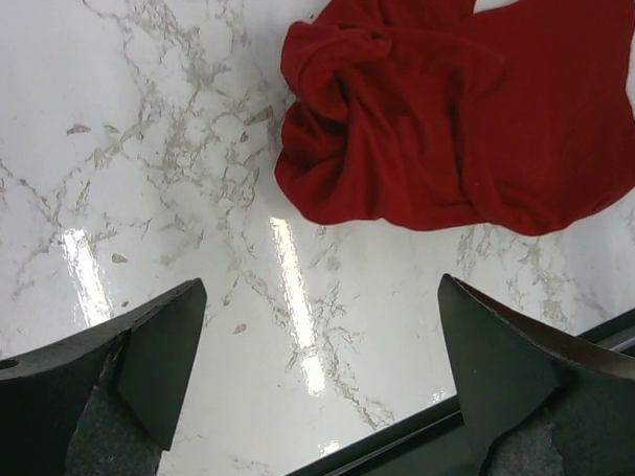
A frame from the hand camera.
- the point at (370, 297) depth (from camera): 36.8 cm.
- depth at the point at (208, 325): 31.8 cm.
- depth reading for the point at (384, 380): 38.0 cm.
- the point at (53, 271) depth value: 27.8 cm.
- the point at (155, 468) depth value: 10.8 cm.
- farther item, the point at (134, 181) vs the point at (519, 304): The point at (519, 304).
